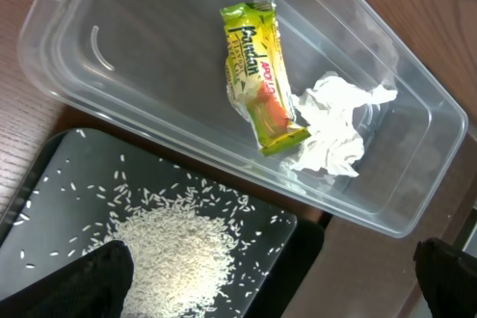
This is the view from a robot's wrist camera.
What side-to-side motion aligns the claw with the snack wrapper near (259, 87) (mm)?
10 millimeters to the left
Along the approach axis, how far is the snack wrapper near (259, 87) ahead of the jaws (mm)?
roughly 191 millimeters
